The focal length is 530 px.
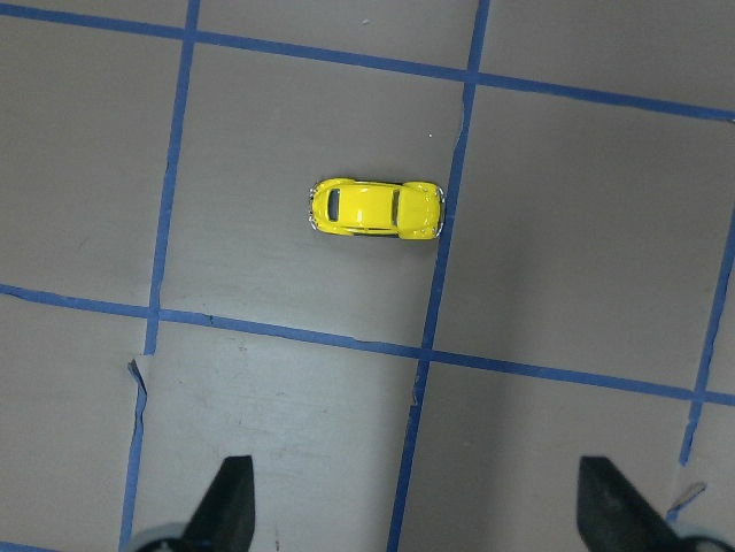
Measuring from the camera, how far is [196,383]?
1.553ft

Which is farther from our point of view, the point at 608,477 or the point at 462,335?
the point at 462,335

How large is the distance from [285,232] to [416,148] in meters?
0.134

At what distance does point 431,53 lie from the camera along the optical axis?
44.9 cm

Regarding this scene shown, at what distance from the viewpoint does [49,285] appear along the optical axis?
1.537 feet

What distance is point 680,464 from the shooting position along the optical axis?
1.547 ft

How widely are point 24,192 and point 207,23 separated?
21.6 centimetres

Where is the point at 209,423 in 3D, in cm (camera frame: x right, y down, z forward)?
(-14.4, 13.0, 47.6)

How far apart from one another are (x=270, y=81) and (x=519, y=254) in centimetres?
26.0

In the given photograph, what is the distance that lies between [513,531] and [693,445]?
17.6cm

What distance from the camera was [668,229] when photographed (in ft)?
1.496

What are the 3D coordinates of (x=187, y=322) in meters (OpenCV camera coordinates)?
(-0.161, 0.039, 0.469)

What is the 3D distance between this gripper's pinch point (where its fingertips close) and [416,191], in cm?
29.9

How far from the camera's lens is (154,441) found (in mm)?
478

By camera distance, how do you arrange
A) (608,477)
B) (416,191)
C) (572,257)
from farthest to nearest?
(572,257)
(416,191)
(608,477)

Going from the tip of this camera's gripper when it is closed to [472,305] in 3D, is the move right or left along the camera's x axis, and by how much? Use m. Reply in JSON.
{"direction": "right", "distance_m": 0.076}

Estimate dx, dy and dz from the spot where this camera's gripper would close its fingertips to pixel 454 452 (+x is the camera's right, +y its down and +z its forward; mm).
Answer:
(62, 98, 314)

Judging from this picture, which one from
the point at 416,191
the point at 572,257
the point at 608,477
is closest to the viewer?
the point at 608,477

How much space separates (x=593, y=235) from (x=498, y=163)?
10.2cm

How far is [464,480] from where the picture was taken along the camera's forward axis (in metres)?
0.476

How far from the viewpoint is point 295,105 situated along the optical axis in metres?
0.454

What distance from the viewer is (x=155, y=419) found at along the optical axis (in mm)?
476

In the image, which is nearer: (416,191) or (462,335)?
(416,191)

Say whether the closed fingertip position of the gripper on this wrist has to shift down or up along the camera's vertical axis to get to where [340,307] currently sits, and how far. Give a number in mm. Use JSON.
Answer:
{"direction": "up", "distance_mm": 32}

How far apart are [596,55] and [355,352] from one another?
324 millimetres

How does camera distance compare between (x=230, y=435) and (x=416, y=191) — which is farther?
(x=230, y=435)

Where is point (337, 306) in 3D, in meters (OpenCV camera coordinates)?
(-0.029, 0.025, 0.467)
